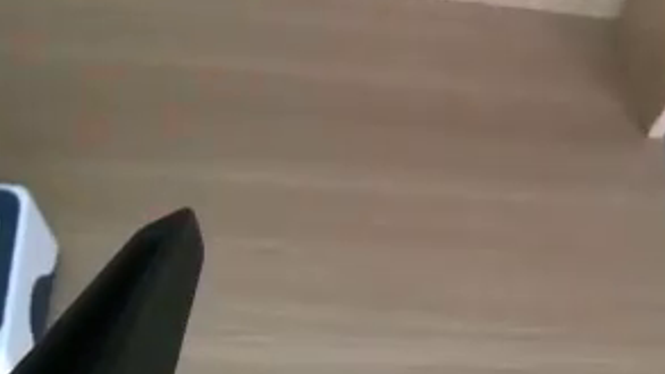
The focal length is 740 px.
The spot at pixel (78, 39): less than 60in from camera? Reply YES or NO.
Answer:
YES
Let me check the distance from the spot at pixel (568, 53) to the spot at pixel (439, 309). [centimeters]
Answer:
27.8cm
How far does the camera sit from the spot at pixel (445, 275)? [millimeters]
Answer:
478mm
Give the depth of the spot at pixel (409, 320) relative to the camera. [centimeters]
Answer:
45.7cm
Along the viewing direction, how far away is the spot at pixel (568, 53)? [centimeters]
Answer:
61.7cm
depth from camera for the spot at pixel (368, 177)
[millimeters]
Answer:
524mm
